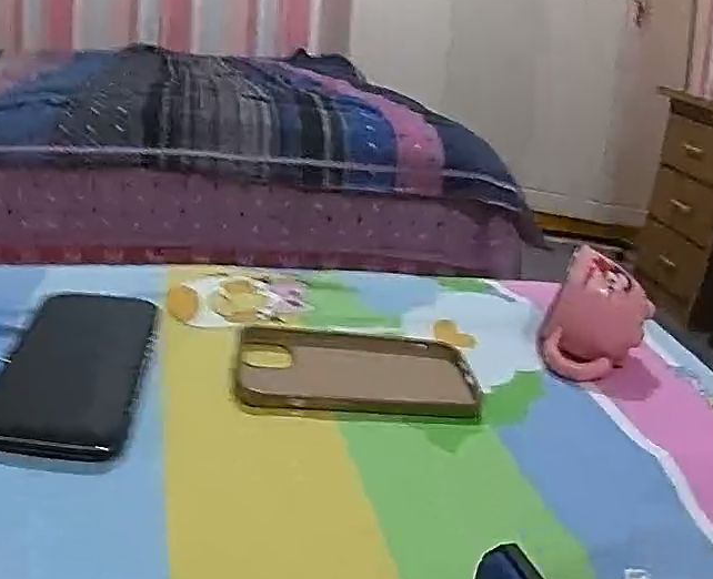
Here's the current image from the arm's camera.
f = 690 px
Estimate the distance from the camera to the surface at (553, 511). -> 0.330 m
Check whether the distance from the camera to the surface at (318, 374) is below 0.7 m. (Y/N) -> Y
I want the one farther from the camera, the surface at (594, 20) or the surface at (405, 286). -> the surface at (594, 20)
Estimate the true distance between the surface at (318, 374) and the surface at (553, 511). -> 0.162 m
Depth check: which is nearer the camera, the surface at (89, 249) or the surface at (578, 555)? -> the surface at (578, 555)
